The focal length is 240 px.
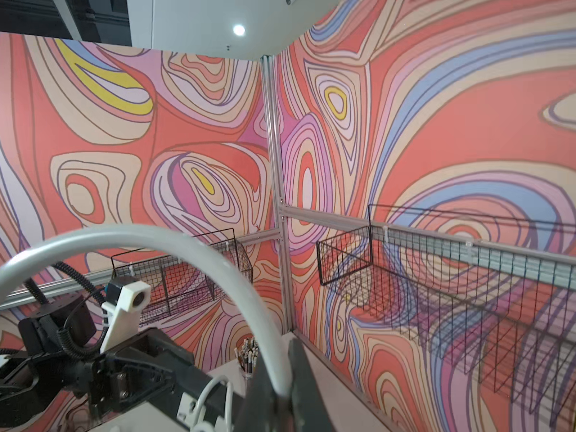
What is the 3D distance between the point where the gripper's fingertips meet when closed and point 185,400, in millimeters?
272

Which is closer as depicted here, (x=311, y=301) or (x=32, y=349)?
(x=32, y=349)

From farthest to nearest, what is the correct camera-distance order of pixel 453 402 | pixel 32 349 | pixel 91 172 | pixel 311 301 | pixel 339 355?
pixel 311 301, pixel 339 355, pixel 91 172, pixel 453 402, pixel 32 349

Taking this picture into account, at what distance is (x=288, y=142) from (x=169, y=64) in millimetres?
414

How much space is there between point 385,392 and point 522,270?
47.0cm

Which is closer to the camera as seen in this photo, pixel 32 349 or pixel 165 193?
pixel 32 349

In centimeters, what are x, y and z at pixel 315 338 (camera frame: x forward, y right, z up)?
(87.4, 9.9, -41.2)

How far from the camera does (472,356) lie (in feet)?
1.482

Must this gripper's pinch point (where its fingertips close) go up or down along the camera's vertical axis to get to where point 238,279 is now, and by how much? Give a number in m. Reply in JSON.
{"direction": "up", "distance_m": 0.033}

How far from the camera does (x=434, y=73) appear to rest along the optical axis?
17.18 inches

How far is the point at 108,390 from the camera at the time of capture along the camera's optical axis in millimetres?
296

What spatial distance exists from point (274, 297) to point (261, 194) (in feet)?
1.259

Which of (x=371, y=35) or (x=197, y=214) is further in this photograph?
(x=197, y=214)

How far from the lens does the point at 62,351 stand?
31.3cm

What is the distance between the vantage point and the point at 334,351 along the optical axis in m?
0.792

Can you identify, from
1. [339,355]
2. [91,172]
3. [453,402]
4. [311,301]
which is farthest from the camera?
[311,301]

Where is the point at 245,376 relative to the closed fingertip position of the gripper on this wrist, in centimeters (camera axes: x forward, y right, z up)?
(49.0, -10.1, -31.2)

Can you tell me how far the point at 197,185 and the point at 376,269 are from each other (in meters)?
0.577

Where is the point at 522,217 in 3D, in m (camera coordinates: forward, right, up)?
(0.365, 0.344, -0.002)

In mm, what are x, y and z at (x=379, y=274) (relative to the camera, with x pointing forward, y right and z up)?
(606, 225, -136)

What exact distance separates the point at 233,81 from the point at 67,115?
0.460 meters

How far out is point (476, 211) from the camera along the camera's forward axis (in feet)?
1.359

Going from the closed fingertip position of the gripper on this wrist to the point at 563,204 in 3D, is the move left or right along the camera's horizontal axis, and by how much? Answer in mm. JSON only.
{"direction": "right", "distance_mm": 364}

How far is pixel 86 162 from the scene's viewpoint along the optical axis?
618mm

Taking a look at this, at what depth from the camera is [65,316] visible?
321mm

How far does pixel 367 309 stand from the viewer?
0.651 meters

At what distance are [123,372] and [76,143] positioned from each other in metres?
0.580
